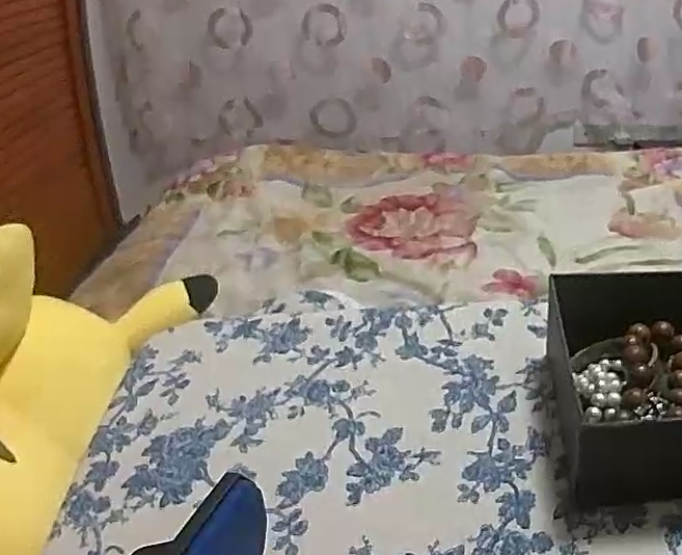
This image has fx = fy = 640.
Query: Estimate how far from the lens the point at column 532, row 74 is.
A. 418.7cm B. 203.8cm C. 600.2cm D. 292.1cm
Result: B. 203.8cm
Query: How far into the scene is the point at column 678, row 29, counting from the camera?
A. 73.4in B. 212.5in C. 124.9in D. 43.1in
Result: A. 73.4in
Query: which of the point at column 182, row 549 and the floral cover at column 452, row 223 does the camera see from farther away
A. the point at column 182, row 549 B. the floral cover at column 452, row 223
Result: B. the floral cover at column 452, row 223
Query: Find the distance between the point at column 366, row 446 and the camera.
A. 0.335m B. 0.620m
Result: A. 0.335m
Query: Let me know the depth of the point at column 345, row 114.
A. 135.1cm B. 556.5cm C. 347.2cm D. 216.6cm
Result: D. 216.6cm
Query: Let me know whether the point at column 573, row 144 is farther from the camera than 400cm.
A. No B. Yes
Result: A. No
